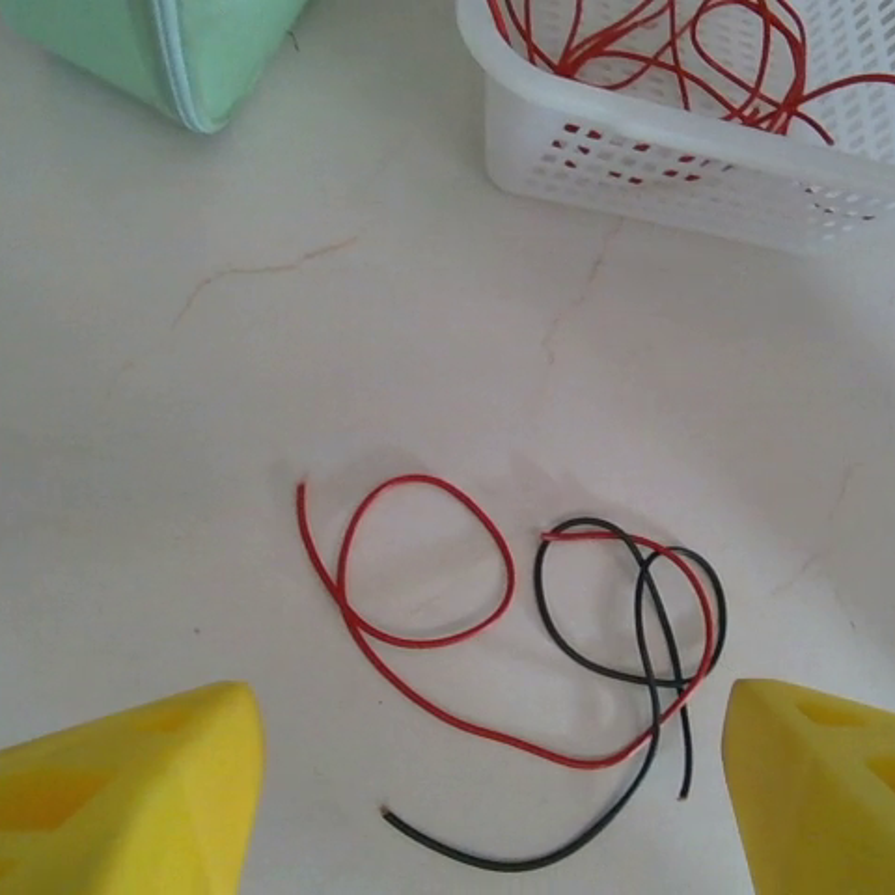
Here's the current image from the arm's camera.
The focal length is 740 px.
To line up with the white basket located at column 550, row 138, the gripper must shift right.
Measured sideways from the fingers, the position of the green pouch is 11.2 centimeters to the left.
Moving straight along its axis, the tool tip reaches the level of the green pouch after 24.0 centimeters.
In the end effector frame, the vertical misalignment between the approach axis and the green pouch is 8.6 centimeters up.
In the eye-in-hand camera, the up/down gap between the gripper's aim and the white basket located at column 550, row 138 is 5.6 centimeters up.
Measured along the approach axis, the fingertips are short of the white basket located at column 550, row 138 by 25.9 centimeters.
